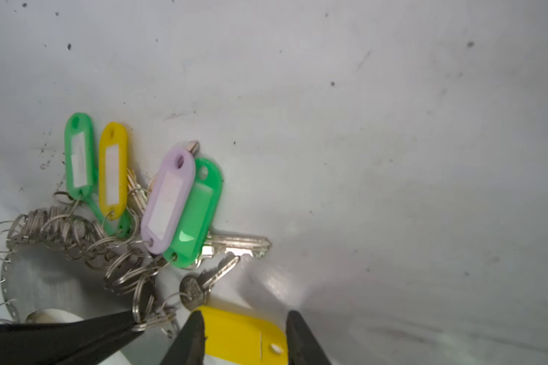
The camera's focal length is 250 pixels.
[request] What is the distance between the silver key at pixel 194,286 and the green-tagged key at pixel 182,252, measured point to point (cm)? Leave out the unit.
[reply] 1.9
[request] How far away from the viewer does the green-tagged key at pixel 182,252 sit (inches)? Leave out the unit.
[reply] 4.5
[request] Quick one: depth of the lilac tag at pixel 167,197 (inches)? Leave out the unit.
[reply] 4.5
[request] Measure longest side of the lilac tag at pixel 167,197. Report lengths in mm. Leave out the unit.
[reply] 51
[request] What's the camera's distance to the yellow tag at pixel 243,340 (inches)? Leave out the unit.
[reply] 4.3
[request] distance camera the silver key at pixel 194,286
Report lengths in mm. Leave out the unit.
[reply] 120
